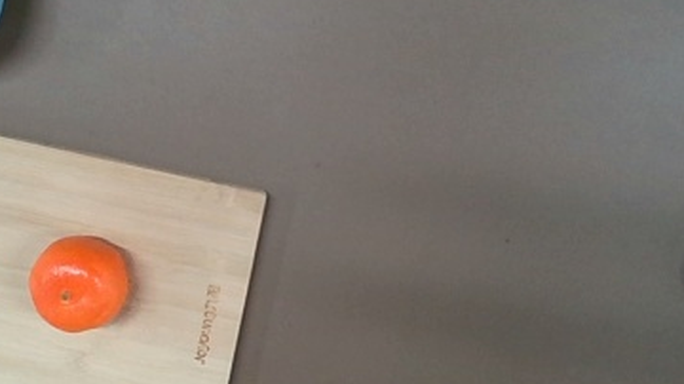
In this image, is the orange @ (82,284) narrower than 20 centimetres? Return a boolean.
True

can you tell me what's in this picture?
a shiny orange citrus fruit sits on a light cutting board with writing near its edge, on a plain grey-brown surface.

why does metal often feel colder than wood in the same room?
metal conducts heat away from your hand faster than wood does.

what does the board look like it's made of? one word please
wood

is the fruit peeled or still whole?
whole and unpeeled

